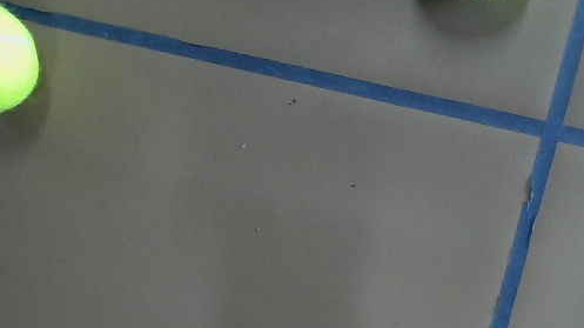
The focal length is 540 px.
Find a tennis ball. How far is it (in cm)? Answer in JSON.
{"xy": [4, 52], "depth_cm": 31.2}
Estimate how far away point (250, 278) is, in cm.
35.3
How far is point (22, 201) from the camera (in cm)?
36.5
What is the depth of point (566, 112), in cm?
32.7
